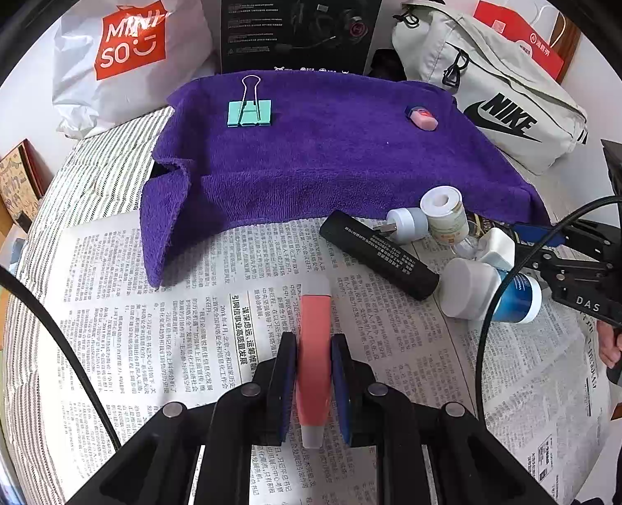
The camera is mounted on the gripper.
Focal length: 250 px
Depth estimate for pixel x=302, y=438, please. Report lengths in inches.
About 3.6 inches.

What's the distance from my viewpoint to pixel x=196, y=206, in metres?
About 0.129 metres.

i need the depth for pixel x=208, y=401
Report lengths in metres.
About 0.100 metres.

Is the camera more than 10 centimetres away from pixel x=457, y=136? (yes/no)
Yes.

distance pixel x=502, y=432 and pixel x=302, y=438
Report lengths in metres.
About 0.128 metres.

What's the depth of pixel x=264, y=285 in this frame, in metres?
About 0.138 metres.

